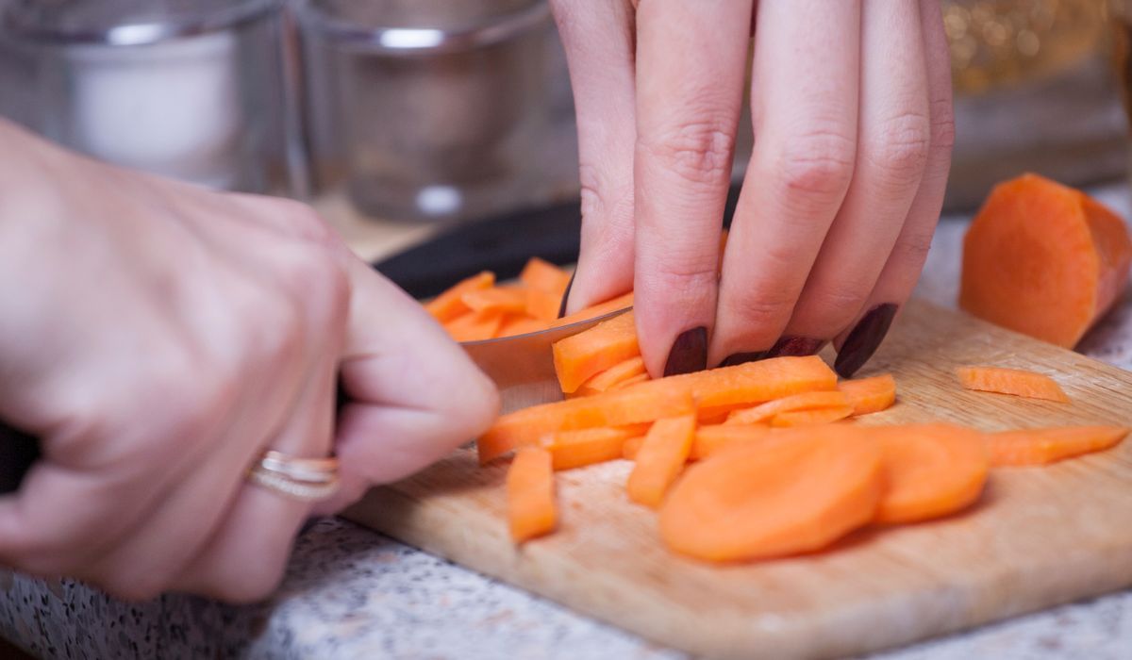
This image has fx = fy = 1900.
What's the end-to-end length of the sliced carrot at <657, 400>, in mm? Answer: 65 mm
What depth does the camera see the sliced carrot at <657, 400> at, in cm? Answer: 34.5 cm
